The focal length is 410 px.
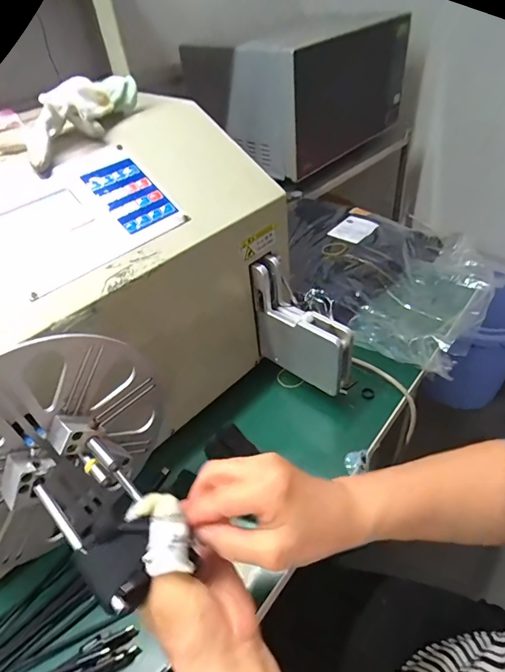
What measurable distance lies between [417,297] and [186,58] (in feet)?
2.395

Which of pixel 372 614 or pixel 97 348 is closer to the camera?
pixel 97 348

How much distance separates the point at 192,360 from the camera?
62.9cm

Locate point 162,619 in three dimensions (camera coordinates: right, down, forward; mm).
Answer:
(-55, 172, 248)

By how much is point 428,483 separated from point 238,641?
180 mm

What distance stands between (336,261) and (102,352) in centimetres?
44.8

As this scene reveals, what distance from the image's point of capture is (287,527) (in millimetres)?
259

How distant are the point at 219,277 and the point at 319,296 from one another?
6.00 inches

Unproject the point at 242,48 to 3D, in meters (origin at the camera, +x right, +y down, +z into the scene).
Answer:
(-0.020, -0.544, 0.773)

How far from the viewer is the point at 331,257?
2.207ft

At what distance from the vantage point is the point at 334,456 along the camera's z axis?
54.3 cm

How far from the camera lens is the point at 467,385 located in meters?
1.398

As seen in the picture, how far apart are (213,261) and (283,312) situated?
12.9cm

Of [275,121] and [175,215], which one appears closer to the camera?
[175,215]

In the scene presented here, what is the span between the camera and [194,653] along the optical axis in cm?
24.2

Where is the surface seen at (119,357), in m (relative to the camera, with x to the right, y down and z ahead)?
(-0.112, 0.018, 0.343)

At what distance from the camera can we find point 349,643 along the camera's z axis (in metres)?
0.549

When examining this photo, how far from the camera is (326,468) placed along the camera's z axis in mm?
552

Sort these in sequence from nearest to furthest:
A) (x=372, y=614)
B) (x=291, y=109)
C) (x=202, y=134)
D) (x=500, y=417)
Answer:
(x=202, y=134)
(x=372, y=614)
(x=291, y=109)
(x=500, y=417)

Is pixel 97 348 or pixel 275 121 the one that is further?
pixel 275 121

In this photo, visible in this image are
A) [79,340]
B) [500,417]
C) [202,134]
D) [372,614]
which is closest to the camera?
[79,340]

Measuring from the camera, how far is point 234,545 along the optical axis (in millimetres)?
266

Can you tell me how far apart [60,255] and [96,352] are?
96mm
